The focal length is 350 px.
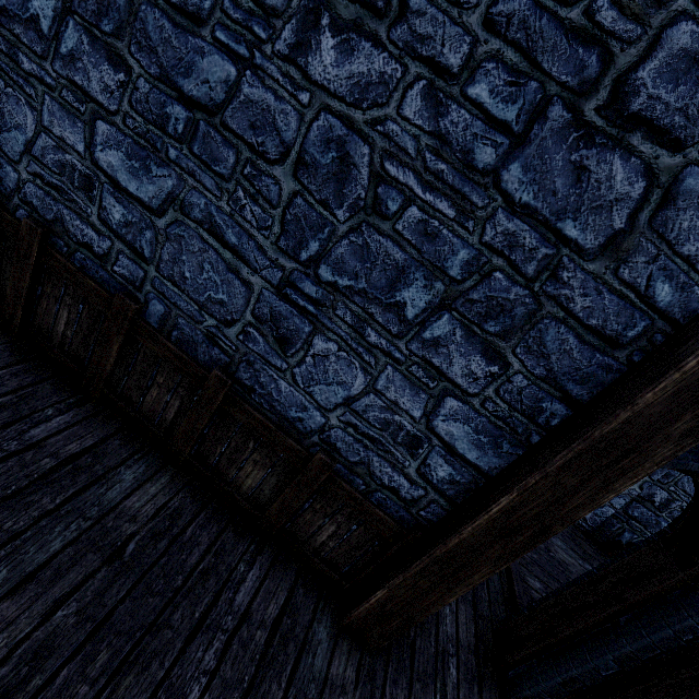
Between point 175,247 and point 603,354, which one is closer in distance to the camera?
point 603,354

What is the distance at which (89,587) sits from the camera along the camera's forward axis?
7.18 feet

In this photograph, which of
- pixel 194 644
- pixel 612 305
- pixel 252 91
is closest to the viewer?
pixel 612 305

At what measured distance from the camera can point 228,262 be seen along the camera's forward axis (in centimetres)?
243

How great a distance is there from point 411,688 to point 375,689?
395mm

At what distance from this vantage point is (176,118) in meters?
2.22

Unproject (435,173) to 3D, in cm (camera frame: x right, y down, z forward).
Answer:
(47, -98, 193)

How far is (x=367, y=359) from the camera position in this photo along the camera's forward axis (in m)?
2.38

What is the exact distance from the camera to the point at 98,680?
193cm

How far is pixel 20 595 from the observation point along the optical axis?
78.5 inches

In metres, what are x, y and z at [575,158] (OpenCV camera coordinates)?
(1.13, -0.96, 1.75)

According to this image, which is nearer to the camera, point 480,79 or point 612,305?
point 480,79

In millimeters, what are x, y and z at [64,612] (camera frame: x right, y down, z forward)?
(-1666, 1538, 2047)

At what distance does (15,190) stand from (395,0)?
303cm

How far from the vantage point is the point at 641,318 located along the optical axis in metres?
1.89

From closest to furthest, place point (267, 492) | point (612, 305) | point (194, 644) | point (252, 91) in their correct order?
point (612, 305) < point (252, 91) < point (194, 644) < point (267, 492)

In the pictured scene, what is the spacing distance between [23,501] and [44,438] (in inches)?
20.7

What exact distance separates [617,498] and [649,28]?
7309 mm

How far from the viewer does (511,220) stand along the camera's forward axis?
191cm

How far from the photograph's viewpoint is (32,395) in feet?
9.36

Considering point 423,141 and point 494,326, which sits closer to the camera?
point 423,141

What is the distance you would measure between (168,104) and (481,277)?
2.22m

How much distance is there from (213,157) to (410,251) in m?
1.40
